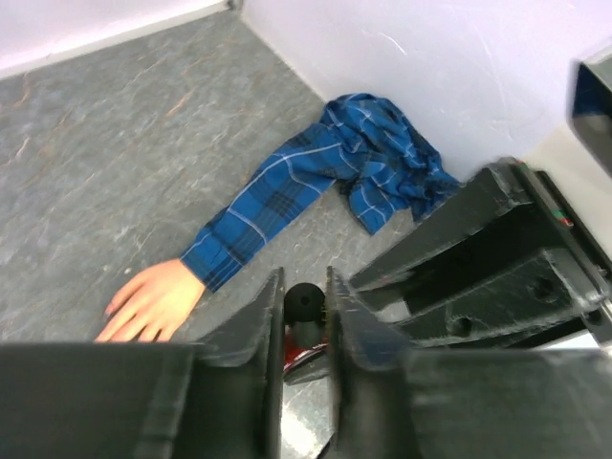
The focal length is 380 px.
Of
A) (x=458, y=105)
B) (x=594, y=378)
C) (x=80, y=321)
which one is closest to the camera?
(x=594, y=378)

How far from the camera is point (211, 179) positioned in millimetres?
605

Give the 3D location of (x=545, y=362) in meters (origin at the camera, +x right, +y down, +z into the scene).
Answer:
(0.021, 0.012, 0.034)

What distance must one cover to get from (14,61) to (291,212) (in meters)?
0.481

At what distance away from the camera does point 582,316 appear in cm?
13.2

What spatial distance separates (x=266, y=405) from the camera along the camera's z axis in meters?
0.097

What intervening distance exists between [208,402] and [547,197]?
0.461 feet

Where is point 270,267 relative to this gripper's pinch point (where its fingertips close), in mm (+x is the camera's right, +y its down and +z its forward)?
(-62, 38, 428)

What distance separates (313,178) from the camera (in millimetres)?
613

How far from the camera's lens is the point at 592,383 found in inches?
1.29

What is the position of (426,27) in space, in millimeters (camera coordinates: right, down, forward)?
(191, -339, 619)

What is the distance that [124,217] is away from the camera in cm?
52.9

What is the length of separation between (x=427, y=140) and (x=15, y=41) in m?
0.706

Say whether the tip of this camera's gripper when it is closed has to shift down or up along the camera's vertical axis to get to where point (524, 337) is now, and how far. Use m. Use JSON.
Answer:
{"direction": "down", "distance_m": 0.025}

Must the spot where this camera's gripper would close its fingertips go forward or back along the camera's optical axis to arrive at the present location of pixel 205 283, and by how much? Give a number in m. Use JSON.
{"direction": "forward", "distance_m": 0.344}

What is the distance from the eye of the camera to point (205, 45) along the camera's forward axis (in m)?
0.723

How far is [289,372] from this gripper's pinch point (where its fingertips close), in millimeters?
46

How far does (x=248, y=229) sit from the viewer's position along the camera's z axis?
0.520 m

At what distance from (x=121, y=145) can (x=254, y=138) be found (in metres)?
0.217

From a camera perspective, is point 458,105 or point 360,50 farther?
point 360,50

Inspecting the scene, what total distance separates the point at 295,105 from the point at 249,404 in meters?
0.726

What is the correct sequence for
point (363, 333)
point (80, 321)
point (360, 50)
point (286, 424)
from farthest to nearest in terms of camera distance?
1. point (360, 50)
2. point (286, 424)
3. point (80, 321)
4. point (363, 333)

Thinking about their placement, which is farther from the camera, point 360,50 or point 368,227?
point 360,50

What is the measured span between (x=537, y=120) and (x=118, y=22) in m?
0.734

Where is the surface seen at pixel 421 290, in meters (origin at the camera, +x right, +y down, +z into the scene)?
(0.051, 0.028, 0.176)

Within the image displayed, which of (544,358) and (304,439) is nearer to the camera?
(544,358)

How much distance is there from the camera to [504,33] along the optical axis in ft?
1.821
